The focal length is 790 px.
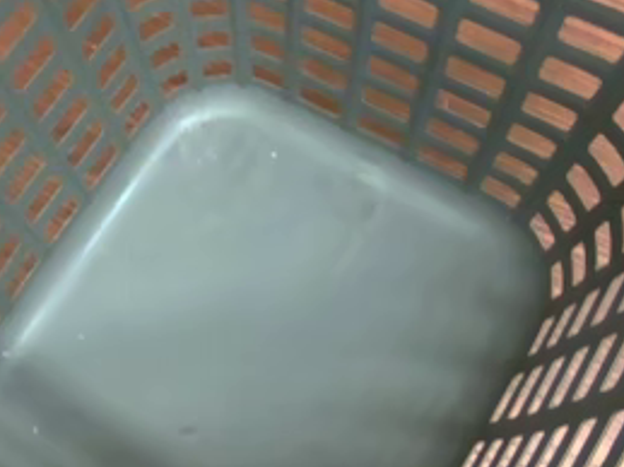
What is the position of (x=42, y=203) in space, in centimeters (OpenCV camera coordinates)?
(-13.3, -1.5, 37.2)

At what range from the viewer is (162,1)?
37.1cm

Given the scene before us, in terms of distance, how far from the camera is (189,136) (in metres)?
0.45

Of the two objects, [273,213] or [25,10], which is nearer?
[25,10]

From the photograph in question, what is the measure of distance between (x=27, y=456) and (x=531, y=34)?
11.85 inches

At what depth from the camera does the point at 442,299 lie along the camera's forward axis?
416 mm

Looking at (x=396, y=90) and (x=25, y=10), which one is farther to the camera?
(x=396, y=90)

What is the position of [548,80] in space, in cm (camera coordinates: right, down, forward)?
(9.0, -5.9, 32.9)

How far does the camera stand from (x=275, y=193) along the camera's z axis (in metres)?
0.43

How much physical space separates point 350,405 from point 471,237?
4.31 inches

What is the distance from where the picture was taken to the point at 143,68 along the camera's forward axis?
39.8cm

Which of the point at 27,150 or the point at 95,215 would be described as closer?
the point at 27,150

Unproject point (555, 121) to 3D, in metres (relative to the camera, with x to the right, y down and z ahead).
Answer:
(0.098, -0.045, 0.346)

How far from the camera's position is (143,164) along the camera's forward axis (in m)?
0.44

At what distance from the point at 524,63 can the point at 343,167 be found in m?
0.13

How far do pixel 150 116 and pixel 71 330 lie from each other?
0.13m

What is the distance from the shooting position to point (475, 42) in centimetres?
33.2

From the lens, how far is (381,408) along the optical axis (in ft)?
1.30

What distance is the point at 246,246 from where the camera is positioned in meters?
0.42

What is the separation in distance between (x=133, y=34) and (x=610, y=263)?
0.23 m

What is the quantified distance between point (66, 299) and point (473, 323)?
214mm
